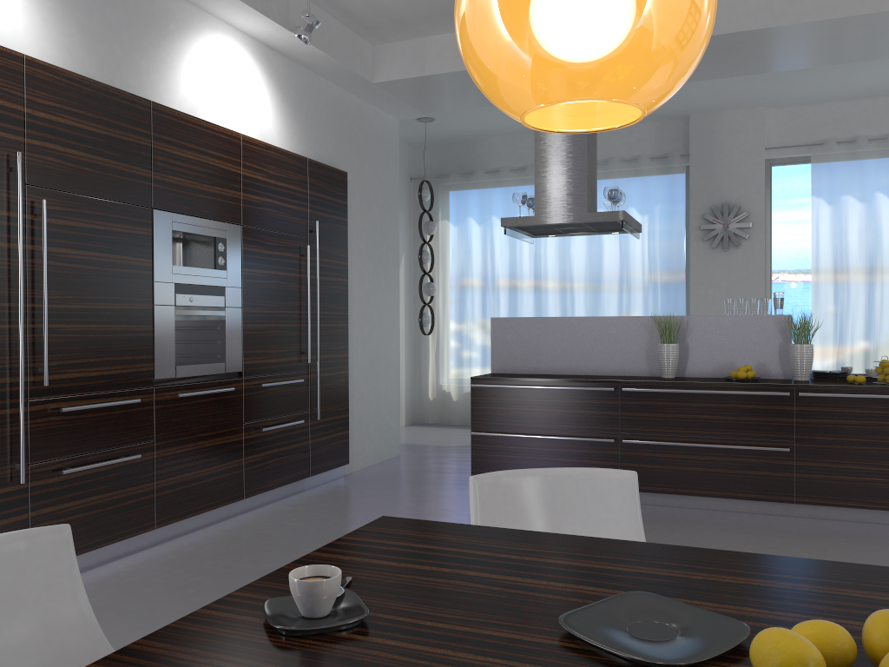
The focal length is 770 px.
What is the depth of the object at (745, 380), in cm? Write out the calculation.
Endpoints: (724, 380), (760, 379)
Actual span ≈ 25.2 cm
Span in pixels = √((760 - 724)² + (380 - 379)²) = 36 px
Depth = focal length · actual span / span in pixels = 770 · 25.2 / 36 = 539.0 cm
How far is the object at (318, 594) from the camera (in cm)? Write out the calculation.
Endpoints: (290, 590), (342, 590)
Actual span ≈ 8.1 cm
Span in pixels = 342 - 290 = 52 px
Depth = focal length · actual span / span in pixels = 770 · 8.1 / 52 = 119.9 cm
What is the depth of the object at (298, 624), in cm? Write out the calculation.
Endpoints: (266, 618), (367, 607)
Actual span ≈ 15.9 cm
Span in pixels = √((367 - 266)² + (618 - 607)²) = 102 px
Depth = focal length · actual span / span in pixels = 770 · 15.9 / 102 = 120.0 cm
